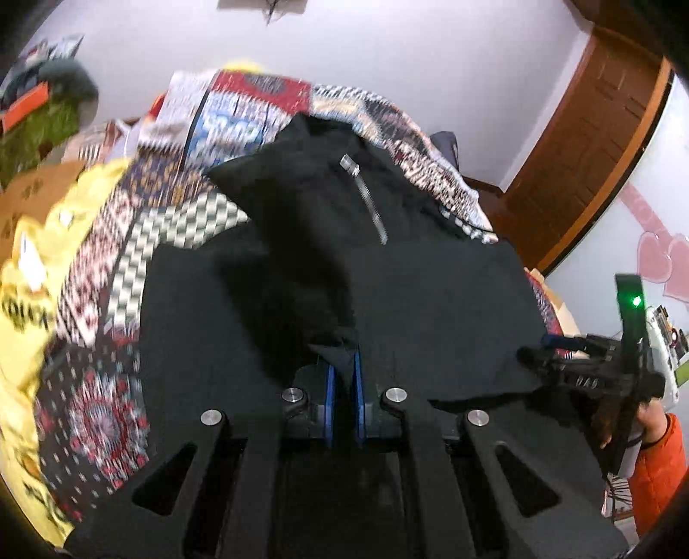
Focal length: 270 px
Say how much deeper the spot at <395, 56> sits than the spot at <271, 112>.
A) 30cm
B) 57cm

B

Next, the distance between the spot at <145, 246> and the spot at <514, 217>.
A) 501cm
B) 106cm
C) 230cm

C

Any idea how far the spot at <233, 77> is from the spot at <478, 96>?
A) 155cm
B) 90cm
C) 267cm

A

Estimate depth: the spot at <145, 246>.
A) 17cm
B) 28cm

B

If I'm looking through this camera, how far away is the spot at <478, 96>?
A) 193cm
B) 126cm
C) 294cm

B

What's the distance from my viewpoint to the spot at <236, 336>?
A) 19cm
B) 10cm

A

